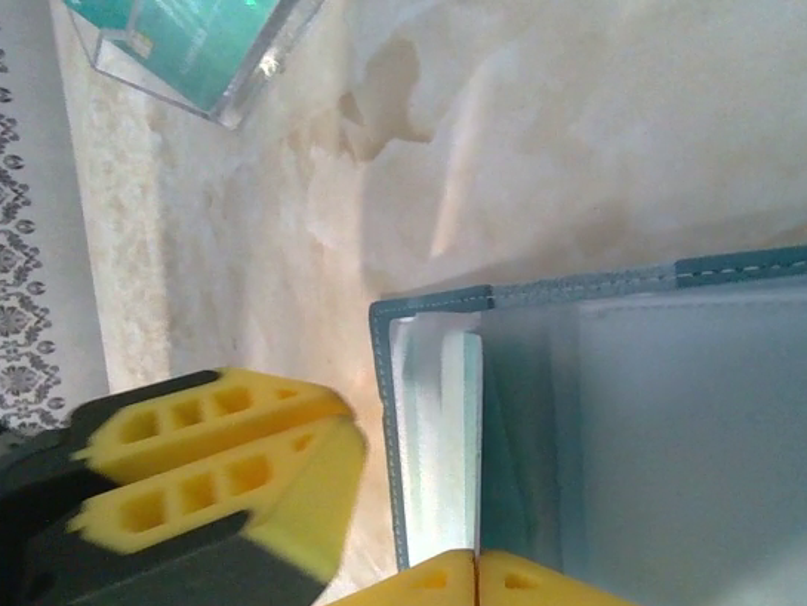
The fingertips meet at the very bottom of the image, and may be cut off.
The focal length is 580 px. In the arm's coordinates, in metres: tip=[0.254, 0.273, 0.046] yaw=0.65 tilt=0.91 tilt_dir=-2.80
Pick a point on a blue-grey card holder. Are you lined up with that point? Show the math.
Blue-grey card holder: at (714, 428)
Where the gripper would land if it went straight down: (587, 527)
Gap right in the picture ~ 0.024 m
Gap up in the picture ~ 0.026 m
Picture right, in the arm's axes = (cos(yaw), sin(yaw)) = (cos(0.65), sin(0.65)) = (0.796, 0.605)
Picture up, in the arm's axes = (-sin(yaw), cos(yaw)) = (-0.605, 0.796)
Move = gap right * picture right + gap up * picture up = 0.024 * (0.796, 0.605) + 0.026 * (-0.605, 0.796) = (0.003, 0.035) m
Target = tip + move = (0.254, 0.273) + (0.003, 0.035) = (0.257, 0.308) m
Distance to move = sqrt(0.003**2 + 0.035**2) = 0.035 m
Lined up (within 0.02 m)? 0.035 >= 0.02, so no
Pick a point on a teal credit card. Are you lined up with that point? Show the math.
Teal credit card: at (194, 43)
Where the gripper would land if it went straight down: (587, 527)
Gap right in the picture ~ -0.152 m
Gap up in the picture ~ 0.117 m
Picture right, in the arm's axes = (cos(yaw), sin(yaw)) = (cos(0.65), sin(0.65)) = (0.796, 0.605)
Picture up, in the arm's axes = (-sin(yaw), cos(yaw)) = (-0.605, 0.796)
Move = gap right * picture right + gap up * picture up = -0.152 * (0.796, 0.605) + 0.117 * (-0.605, 0.796) = (-0.192, 0.001) m
Target = tip + move = (0.254, 0.273) + (-0.192, 0.001) = (0.062, 0.274) m
Distance to move = sqrt((-0.192)**2 + 0.001**2) = 0.192 m
Lined up (within 0.02 m)? 0.192 >= 0.02, so no
